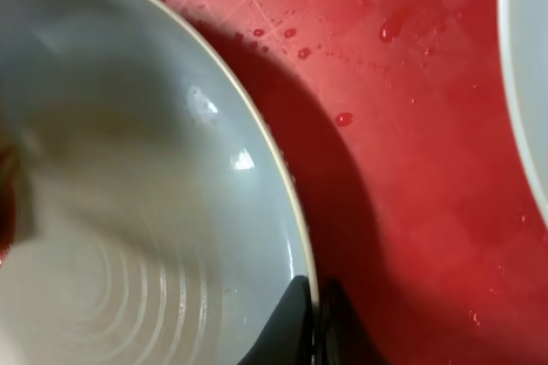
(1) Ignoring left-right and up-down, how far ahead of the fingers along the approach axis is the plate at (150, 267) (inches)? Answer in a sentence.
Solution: Only counting the approach direction, the plate at (150, 267) is forward of the fingertip plane by 0.6 inches.
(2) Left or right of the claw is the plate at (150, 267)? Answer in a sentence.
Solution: To line up with the plate at (150, 267), the gripper must shift left.
